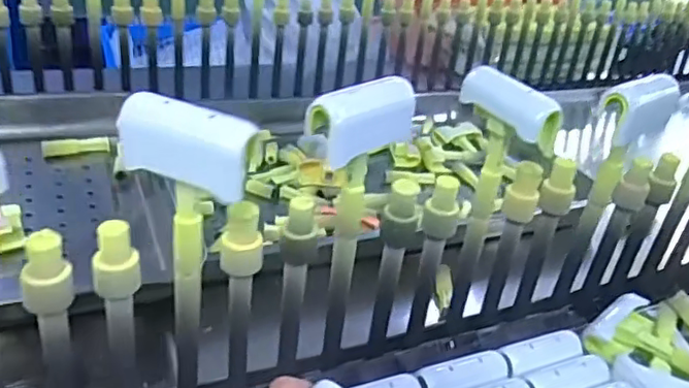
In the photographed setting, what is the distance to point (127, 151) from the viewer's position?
341 millimetres

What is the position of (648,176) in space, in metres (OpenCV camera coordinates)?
(0.258, -0.014, 0.535)

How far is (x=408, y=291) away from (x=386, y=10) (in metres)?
0.647

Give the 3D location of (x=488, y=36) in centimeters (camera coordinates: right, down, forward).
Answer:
(26.5, -28.9, 115.6)

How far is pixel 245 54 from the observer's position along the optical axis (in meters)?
0.965

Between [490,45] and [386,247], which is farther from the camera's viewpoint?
[490,45]

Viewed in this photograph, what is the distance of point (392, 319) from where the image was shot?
503 mm

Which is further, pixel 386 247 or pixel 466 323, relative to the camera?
pixel 466 323

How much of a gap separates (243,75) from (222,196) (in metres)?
0.681

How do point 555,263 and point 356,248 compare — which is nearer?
point 356,248

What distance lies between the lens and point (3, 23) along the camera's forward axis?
31.74 inches

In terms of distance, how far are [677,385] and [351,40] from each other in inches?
27.32

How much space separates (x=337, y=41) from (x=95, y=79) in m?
0.372

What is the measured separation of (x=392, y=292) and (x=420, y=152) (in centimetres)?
44.8

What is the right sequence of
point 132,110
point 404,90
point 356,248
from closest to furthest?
point 132,110, point 404,90, point 356,248

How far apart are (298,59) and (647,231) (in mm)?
600

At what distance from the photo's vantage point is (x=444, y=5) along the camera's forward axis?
107.8cm

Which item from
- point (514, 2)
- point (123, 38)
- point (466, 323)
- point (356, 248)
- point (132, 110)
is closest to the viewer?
point (132, 110)

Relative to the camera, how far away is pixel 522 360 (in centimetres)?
51.9

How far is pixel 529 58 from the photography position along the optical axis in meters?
1.196

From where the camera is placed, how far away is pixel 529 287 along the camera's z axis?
0.563 meters

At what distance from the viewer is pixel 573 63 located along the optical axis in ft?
4.109

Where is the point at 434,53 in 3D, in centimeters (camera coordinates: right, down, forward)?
(16.2, -25.3, 112.9)
